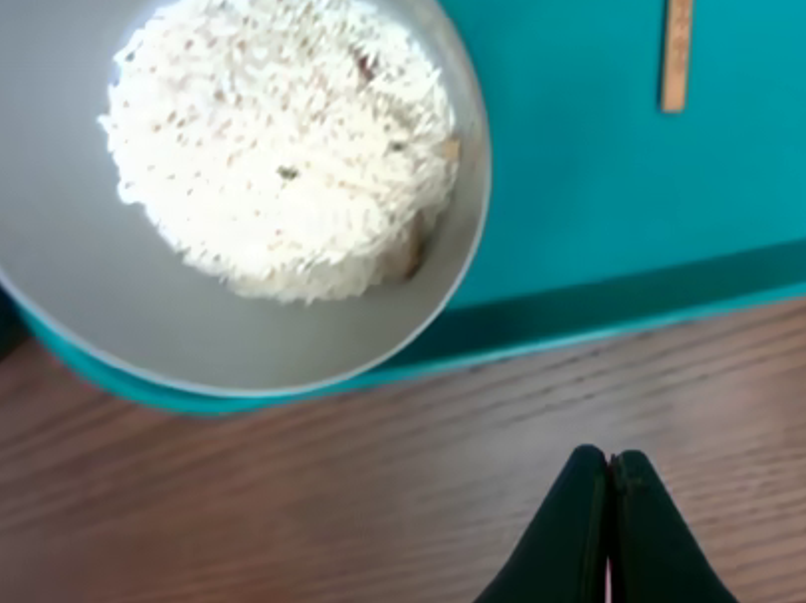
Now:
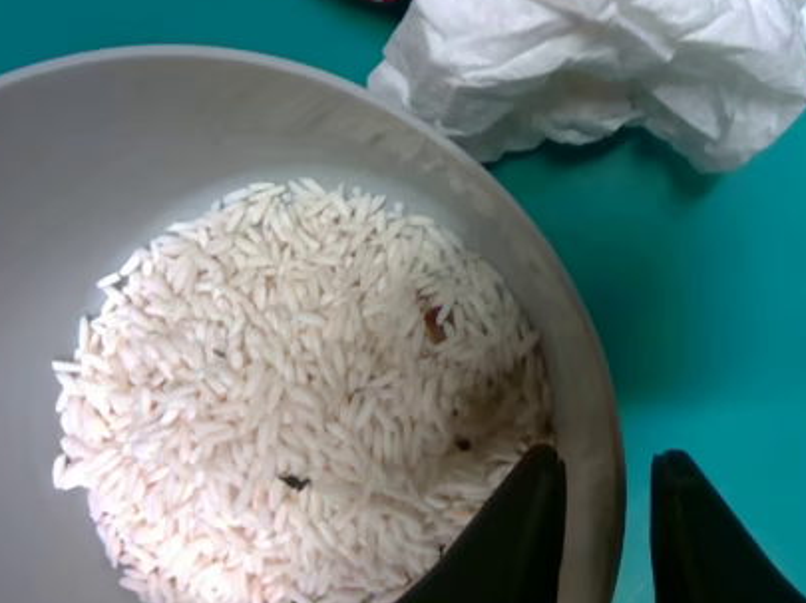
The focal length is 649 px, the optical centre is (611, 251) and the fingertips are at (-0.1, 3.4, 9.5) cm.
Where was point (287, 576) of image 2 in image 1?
[294, 241]
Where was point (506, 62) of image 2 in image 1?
out of view
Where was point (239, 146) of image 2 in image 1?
out of view
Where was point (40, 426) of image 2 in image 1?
[99, 161]
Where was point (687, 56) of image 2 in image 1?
out of view
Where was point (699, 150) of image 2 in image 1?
out of view
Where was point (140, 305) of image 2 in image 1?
[149, 71]
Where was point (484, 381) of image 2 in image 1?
[405, 105]
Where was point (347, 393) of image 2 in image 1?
[311, 115]
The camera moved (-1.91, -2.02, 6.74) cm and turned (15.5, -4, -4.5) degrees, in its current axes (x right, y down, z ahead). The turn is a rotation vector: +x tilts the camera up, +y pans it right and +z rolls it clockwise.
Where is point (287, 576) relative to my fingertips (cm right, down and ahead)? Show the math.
Match in image 1: (294, 241)
Lens distortion: small
With the camera's turn undone = (294, 241) rotated by (-15.5, 4, 4.5) degrees = (336, 394)
Parallax in y = 394 - 576 = -182 px
Pixels from centre = 394 - 251 = 143 px
Depth = (focal length * move down - pixels from centre * move ahead) / parallax = (649 * (-2.02) - 143 * 6.74) / (-182) = (-1310.98 - 963.82) / (-182) = -2274.8 / (-182) = 12.5 cm
Right of the camera = (x - centre x) * depth / focal length = (287 - 611) * 12.5 / 649 = -6.2 cm
Down from the camera = (y - centre y) * depth / focal length = (576 - 251) * 12.5 / 649 = 6.3 cm
Offset = (right, down, depth) - fingertips = (-6.2, 6.3, 12.5) - (-0.1, 3.4, 9.5) = (-6.1, 2.9, 3.0) cm
Between the fingers? no
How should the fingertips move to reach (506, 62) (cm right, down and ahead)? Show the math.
Match in image 1: out of view, so can't triangulate
Depth ~ 8.6 cm
Right of the camera = (x - centre x) * depth / focal length = (506 - 611) * 8.6 / 649 = -1.4 cm
Down from the camera = (y - centre y) * depth / focal length = (62 - 251) * 8.6 / 649 = -2.5 cm
Offset = (right, down, depth) - fingertips = (-1.4, -2.5, 8.6) - (-0.1, 3.4, 9.5) = (-1.3, -5.9, -0.9) cm
Between the fingers? no
